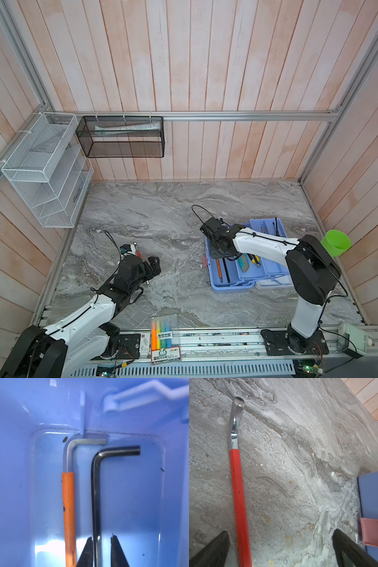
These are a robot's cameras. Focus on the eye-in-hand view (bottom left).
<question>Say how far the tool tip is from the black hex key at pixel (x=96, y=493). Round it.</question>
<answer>0.04 metres.</answer>
